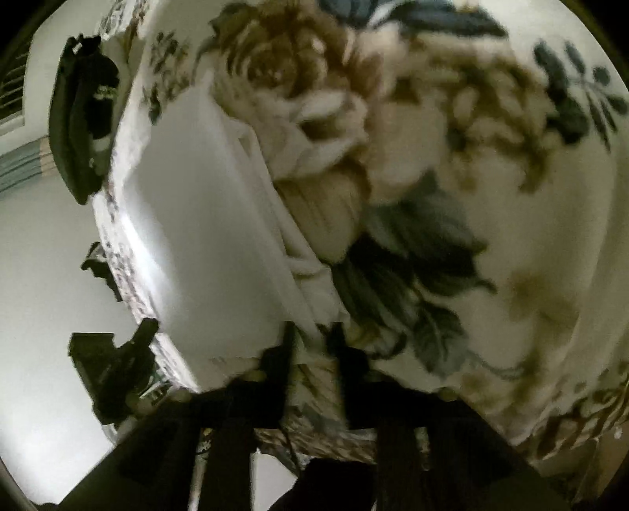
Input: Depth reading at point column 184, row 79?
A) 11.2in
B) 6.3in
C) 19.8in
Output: B
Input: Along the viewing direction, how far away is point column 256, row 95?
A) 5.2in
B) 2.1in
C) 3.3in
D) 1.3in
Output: A
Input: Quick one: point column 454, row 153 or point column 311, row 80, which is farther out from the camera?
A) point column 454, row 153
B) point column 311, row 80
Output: B
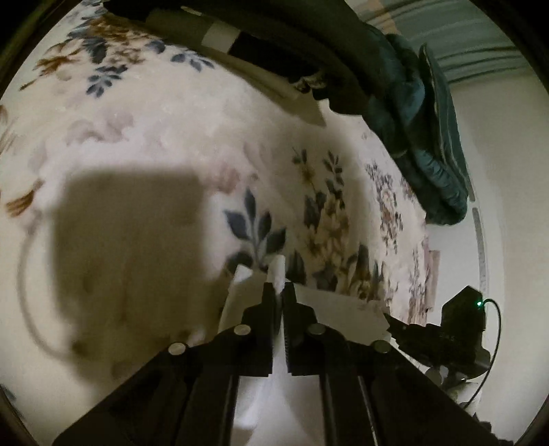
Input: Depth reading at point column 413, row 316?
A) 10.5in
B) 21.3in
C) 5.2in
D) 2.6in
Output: B
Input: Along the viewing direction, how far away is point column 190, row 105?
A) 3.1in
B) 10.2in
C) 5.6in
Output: C
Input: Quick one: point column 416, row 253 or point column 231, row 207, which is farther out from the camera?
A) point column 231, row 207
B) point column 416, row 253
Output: B
